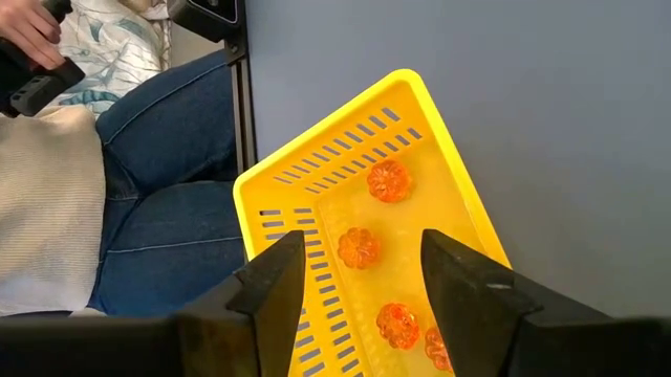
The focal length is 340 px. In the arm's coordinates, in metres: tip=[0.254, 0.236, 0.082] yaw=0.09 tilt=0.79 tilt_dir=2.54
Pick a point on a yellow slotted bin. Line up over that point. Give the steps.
Yellow slotted bin: at (316, 178)
Where the gripper would land: (454, 239)
Error right in the picture ≈ -0.067 m
Error up in the picture ≈ 0.034 m
Picture right, in the arm's axes = (cos(yaw), sin(yaw)) = (cos(0.09), sin(0.09)) = (0.996, 0.090)
Picture up, in the arm's axes = (-sin(yaw), cos(yaw)) = (-0.090, 0.996)
Move = error right · picture right + error up · picture up = -0.067 · (0.996, 0.090) + 0.034 · (-0.090, 0.996) = (-0.070, 0.028) m
Goal = tip + move = (0.254, 0.236) + (-0.070, 0.028) = (0.184, 0.264) m
Distance to move = √((-0.070)² + 0.028²) = 0.075 m
Lined up already (within 0.02 m)? 0.075 ≥ 0.02, so no
